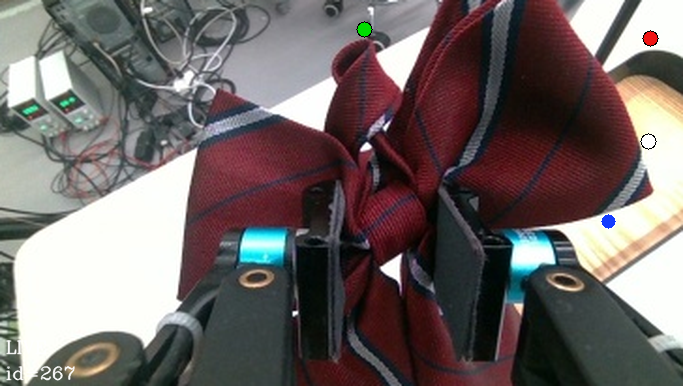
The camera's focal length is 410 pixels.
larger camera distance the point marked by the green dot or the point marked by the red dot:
the point marked by the green dot
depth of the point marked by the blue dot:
23 centimeters
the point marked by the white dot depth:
25 centimeters
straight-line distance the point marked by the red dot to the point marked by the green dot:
110 centimeters
